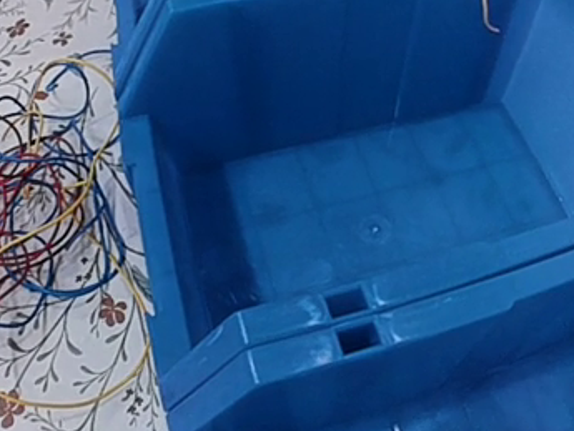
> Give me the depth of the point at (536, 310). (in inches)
7 in or so.
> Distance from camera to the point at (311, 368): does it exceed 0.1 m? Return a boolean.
true
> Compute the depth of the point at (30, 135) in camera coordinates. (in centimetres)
That's 33 cm.
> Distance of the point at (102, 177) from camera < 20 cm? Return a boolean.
false
